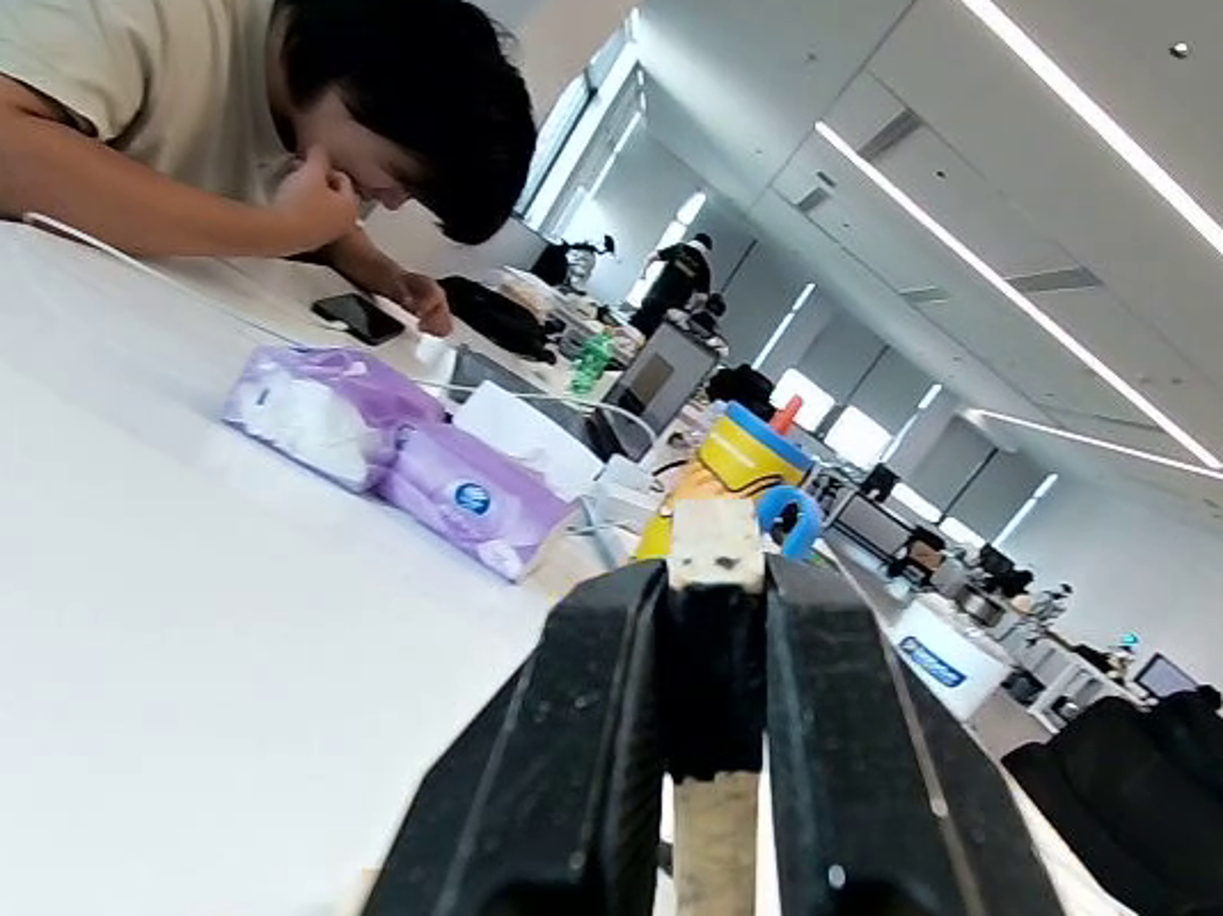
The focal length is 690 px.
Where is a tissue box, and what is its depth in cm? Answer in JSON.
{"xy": [450, 479], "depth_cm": 49.2}
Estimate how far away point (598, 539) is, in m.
0.710
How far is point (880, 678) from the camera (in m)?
0.065
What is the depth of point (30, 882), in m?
0.179
